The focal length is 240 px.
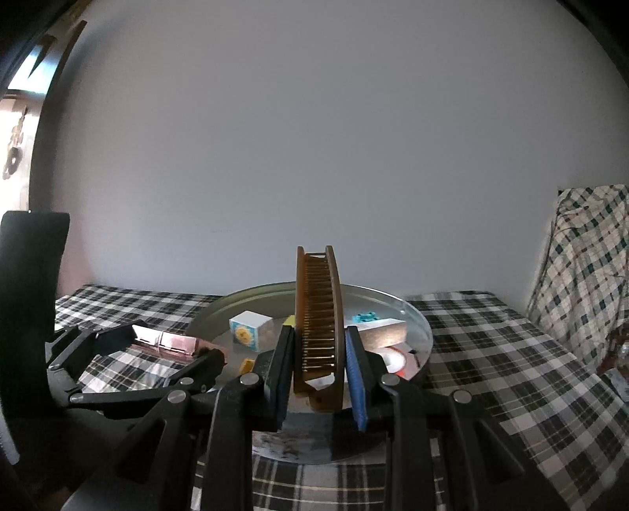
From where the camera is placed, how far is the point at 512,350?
256 mm

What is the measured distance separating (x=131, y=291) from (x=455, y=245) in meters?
0.776

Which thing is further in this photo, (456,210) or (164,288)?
(164,288)

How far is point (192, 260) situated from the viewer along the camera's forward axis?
0.476 m

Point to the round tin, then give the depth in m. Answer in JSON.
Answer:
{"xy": [416, 318], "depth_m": 0.265}

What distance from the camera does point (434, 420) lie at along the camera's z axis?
6.1 cm

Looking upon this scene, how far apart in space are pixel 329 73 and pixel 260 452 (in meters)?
0.567

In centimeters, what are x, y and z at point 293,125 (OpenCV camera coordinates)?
(-4.4, -27.4, 39.2)

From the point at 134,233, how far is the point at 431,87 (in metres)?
0.752

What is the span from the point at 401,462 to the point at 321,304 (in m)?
0.086

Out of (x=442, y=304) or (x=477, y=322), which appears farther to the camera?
(x=442, y=304)

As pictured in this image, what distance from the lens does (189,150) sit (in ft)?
1.348

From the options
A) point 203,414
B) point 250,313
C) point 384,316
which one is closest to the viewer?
point 203,414

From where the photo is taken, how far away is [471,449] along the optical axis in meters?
0.041

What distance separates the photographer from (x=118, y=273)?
0.494m

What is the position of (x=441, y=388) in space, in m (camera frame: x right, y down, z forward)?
(0.137, 0.129, 0.217)

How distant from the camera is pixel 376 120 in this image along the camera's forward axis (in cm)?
38.2

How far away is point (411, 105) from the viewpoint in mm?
365
